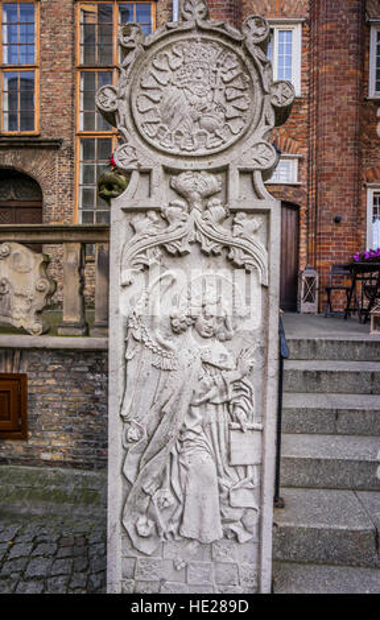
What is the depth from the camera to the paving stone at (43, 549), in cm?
228.3
